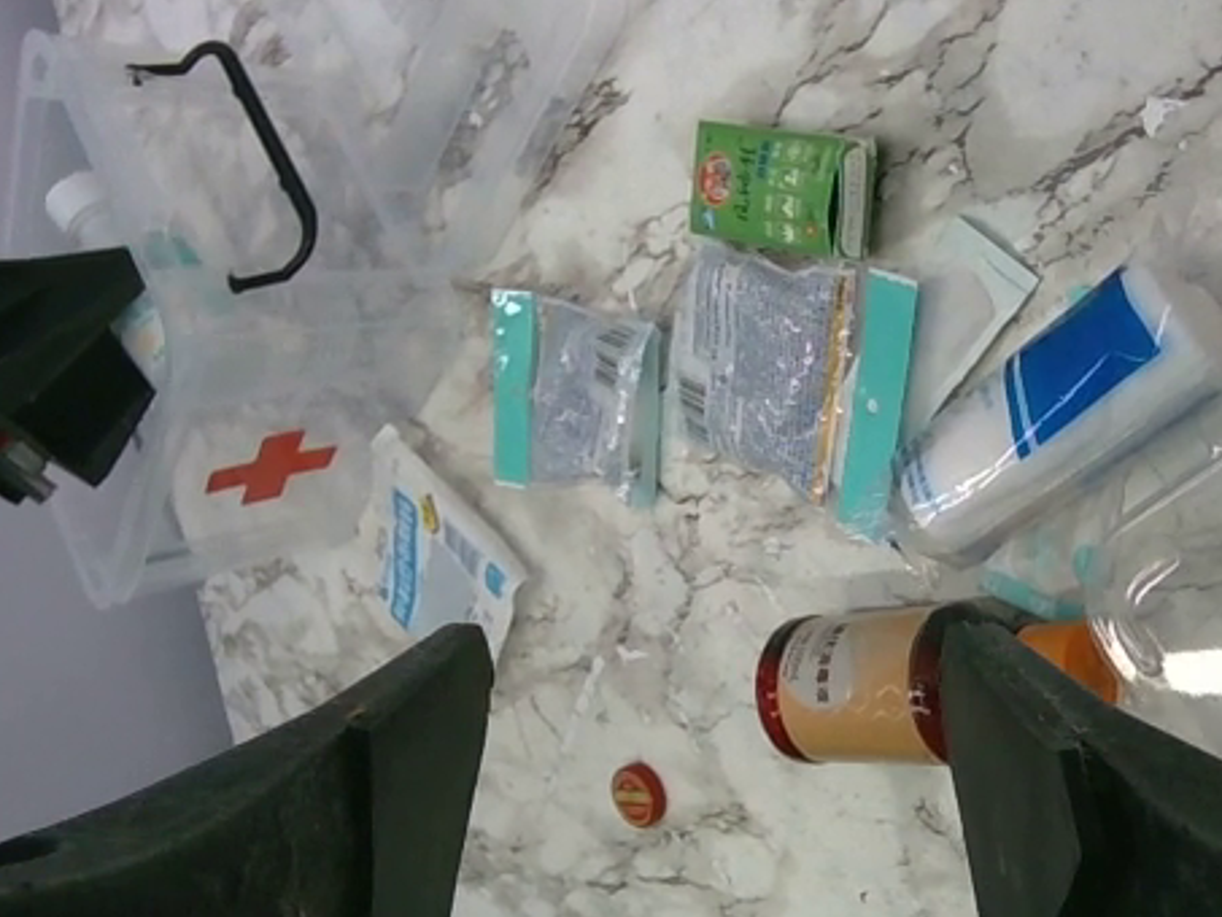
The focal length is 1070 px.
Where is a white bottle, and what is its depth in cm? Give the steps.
Position in the image: (1139, 351)
Endpoints: (900, 524), (1209, 298)
Size in pixels = √((1209 − 900)² + (524 − 298)²) = 383 px
True size ≈ 8.9 cm
Distance = focal length × true size / size in pixels = 1070 × 8.9 / 383 = 24.9 cm
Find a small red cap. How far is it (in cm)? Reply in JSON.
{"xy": [640, 802], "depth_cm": 42.9}
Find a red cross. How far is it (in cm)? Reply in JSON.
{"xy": [281, 459], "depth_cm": 46.8}
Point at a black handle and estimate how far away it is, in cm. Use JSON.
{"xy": [222, 49], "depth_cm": 40.7}
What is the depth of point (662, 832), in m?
0.436
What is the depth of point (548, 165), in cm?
40.0
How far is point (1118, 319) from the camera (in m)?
0.230
